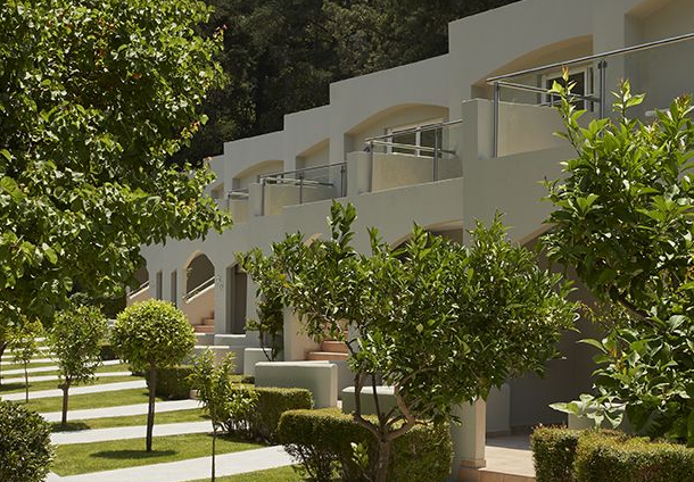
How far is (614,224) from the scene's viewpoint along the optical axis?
18.6 ft

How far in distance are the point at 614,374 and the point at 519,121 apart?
11.5 m

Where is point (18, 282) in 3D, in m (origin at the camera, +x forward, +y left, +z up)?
(7.89, 2.50, -0.33)

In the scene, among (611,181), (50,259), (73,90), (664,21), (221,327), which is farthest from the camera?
(221,327)

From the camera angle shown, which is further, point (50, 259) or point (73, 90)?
point (73, 90)

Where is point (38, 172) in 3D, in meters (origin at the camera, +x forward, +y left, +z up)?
(8.60, 2.55, 0.56)

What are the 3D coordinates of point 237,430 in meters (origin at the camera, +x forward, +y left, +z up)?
(20.26, 2.21, -3.84)

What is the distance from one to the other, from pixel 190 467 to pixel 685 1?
1148 centimetres

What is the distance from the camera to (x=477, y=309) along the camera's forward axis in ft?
28.2

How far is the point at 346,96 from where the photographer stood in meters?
29.4

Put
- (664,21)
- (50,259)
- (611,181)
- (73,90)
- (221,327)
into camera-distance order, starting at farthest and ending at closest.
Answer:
1. (221,327)
2. (664,21)
3. (73,90)
4. (50,259)
5. (611,181)

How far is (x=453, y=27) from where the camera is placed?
78.1ft

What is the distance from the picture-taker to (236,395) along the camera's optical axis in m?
17.0

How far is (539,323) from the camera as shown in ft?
28.7

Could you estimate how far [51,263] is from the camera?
307 inches

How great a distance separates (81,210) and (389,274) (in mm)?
2690

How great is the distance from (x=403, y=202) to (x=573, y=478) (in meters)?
10.4

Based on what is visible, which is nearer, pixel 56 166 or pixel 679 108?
pixel 679 108

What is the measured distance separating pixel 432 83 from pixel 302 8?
29.1 meters

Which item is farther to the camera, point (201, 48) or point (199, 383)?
point (199, 383)

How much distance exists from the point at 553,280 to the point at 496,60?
1415cm

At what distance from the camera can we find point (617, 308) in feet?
20.8

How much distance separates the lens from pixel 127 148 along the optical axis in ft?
35.7
